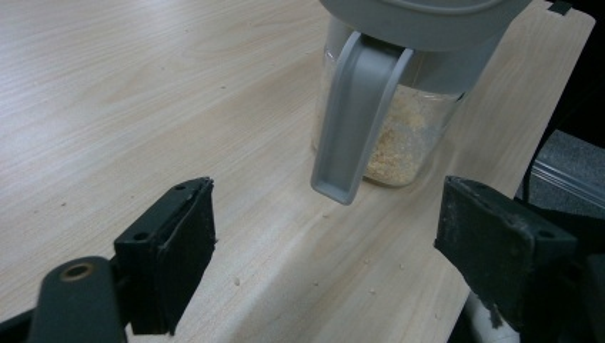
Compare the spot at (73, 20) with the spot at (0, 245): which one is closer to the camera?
The spot at (0, 245)

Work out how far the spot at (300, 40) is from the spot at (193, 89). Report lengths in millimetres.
119 millimetres

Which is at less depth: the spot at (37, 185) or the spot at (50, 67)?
The spot at (37, 185)

